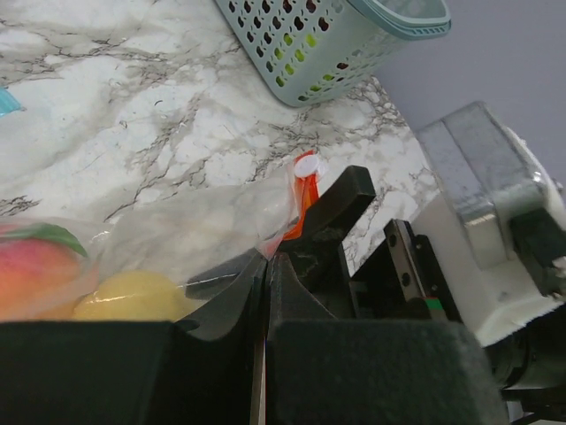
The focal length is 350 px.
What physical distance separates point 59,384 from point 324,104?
510 millimetres

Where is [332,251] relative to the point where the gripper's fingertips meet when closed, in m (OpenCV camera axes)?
(0.032, 0.000, 0.038)

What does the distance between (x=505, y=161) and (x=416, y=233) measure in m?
0.07

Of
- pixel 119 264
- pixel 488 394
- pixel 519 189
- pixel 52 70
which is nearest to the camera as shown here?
pixel 488 394

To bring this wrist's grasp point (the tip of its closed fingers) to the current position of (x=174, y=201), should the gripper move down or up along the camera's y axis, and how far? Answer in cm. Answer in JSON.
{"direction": "up", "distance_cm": 3.3}

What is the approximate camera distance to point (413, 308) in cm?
13.5

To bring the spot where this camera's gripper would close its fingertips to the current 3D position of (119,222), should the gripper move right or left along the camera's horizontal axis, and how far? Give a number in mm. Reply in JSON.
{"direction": "left", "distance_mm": 129}

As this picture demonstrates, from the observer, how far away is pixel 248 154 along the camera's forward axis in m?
0.39

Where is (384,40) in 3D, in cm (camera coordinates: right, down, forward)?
(9.9, -17.9, 34.9)

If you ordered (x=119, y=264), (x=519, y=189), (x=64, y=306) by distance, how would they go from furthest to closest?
(x=119, y=264) > (x=64, y=306) > (x=519, y=189)

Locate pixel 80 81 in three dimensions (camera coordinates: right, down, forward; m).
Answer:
(-0.188, -0.124, 0.312)

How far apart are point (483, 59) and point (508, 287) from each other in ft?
1.80

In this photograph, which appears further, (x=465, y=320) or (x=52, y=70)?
(x=52, y=70)

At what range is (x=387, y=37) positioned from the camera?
345 millimetres

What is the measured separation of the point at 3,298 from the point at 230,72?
0.33m

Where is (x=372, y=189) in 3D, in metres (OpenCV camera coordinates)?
(0.041, -0.013, 0.164)

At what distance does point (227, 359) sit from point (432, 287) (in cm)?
11.7

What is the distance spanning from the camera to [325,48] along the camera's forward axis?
360 millimetres

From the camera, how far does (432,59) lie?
573 mm

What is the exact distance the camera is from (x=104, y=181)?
0.960ft

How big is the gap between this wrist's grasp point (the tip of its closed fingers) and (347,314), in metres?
0.06

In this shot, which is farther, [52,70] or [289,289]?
[52,70]

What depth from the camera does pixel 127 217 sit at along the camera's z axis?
0.29 m

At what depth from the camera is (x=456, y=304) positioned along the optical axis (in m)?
0.13

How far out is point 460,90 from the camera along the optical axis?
0.57 meters

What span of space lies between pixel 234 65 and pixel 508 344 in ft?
1.32

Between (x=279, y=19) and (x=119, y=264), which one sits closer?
(x=119, y=264)
